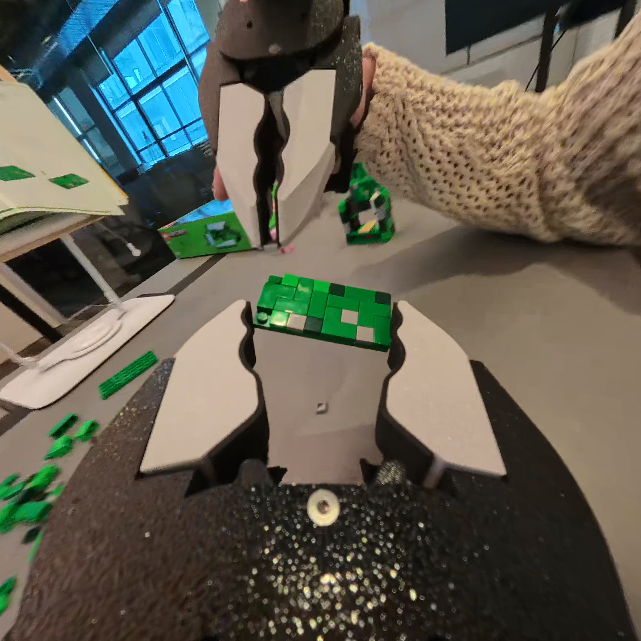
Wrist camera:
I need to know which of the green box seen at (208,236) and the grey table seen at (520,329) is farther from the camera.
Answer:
green box
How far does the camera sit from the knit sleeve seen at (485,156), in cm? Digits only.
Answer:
21
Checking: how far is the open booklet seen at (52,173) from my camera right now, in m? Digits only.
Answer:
0.35
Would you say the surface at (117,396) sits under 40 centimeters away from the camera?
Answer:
yes
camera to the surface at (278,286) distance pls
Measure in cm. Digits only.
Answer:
13
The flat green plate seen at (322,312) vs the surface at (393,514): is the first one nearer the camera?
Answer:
no
